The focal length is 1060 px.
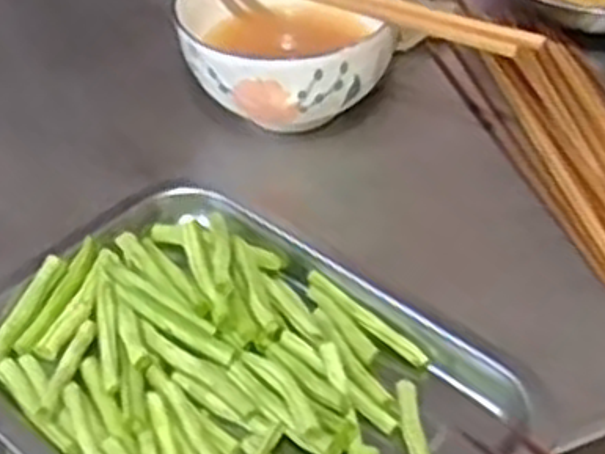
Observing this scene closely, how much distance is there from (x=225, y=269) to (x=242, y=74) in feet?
0.391

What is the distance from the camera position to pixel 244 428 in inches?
18.54

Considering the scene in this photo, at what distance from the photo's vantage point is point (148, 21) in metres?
0.723

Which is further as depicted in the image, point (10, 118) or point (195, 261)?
point (10, 118)

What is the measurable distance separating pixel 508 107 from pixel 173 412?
0.990ft

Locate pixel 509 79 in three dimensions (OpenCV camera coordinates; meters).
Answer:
(0.130, -0.093, 0.671)

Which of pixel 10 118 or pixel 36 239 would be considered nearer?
pixel 36 239

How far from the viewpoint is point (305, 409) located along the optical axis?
18.07 inches

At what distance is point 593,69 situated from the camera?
683 mm

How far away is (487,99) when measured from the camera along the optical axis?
0.662 meters

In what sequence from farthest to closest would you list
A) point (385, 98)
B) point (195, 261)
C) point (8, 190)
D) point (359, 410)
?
point (385, 98)
point (8, 190)
point (195, 261)
point (359, 410)

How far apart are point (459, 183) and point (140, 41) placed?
24.1 centimetres

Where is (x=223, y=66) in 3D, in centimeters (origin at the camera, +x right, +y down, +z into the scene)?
(-4.3, -8.8, 57.7)

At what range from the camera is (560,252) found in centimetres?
56.4

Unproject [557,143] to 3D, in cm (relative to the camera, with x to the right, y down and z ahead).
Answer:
(14.6, -4.8, 61.8)

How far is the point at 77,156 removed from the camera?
62.8 centimetres

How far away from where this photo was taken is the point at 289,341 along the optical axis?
49.8cm

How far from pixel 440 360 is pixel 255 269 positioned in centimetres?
10.1

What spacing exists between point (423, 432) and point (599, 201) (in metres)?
0.185

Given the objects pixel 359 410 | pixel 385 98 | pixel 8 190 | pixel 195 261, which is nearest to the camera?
pixel 359 410

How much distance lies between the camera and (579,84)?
2.191 ft

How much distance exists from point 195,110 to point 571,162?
22.7 cm

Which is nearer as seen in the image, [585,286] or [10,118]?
[585,286]
